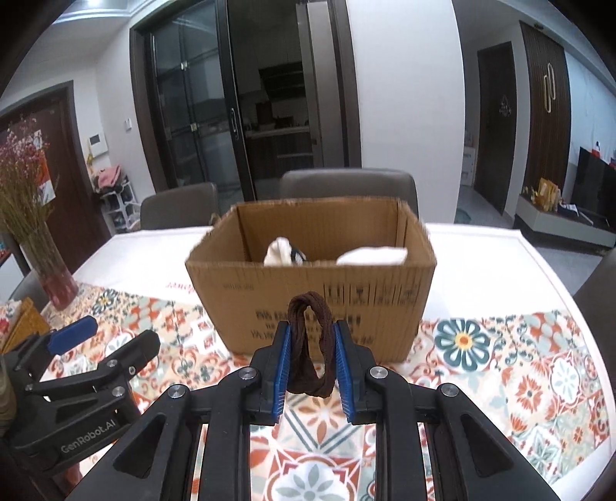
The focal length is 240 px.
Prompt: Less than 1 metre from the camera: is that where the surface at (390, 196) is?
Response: yes

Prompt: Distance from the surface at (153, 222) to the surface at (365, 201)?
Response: roughly 753 millimetres

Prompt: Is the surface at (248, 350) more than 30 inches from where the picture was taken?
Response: no

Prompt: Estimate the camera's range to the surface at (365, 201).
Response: roughly 296 millimetres

